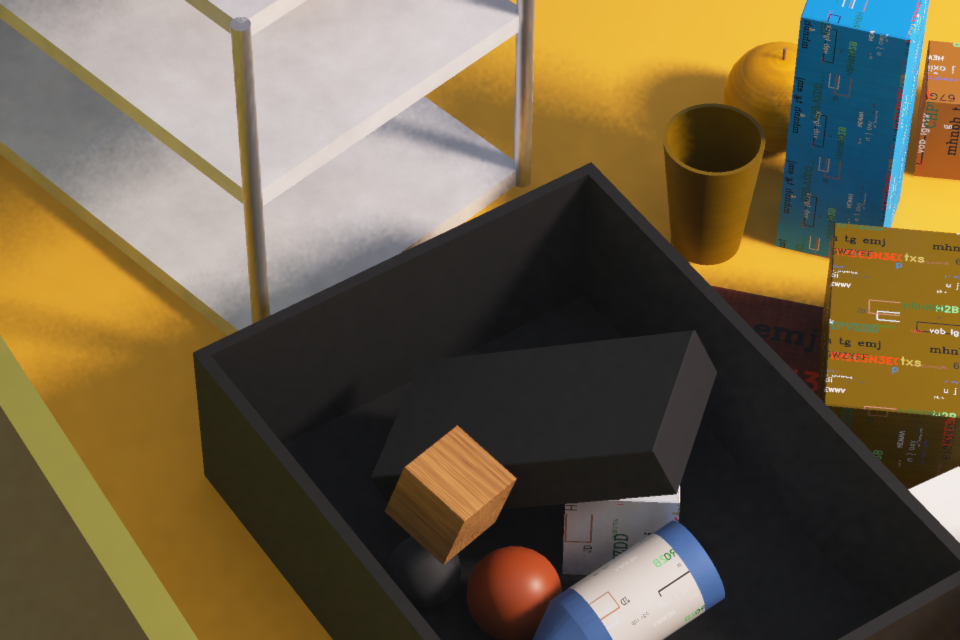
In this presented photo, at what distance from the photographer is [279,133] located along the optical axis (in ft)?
6.644

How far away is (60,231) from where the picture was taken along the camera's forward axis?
7.179 feet

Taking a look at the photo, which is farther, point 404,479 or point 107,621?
point 404,479

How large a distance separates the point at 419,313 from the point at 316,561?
20.9 cm

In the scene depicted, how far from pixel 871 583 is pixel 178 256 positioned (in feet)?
1.735

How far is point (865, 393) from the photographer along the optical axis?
196.9cm

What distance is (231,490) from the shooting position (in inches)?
78.99

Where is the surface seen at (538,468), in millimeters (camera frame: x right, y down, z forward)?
(35, 89, 1908)

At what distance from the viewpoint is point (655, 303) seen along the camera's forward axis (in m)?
2.054

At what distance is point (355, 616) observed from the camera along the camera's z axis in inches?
74.75

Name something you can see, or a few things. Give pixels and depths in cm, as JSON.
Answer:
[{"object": "cube", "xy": [450, 494], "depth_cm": 187.0}, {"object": "box", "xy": [849, 117], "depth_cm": 207.2}]

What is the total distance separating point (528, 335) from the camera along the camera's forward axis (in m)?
2.121

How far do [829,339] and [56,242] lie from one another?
0.547 m

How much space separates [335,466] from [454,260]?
154mm

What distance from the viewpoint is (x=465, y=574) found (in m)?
1.987

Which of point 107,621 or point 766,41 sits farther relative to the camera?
point 766,41

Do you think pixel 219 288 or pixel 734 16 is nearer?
pixel 219 288

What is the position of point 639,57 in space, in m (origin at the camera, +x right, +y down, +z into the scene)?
(0.116, -0.191, 2.308)
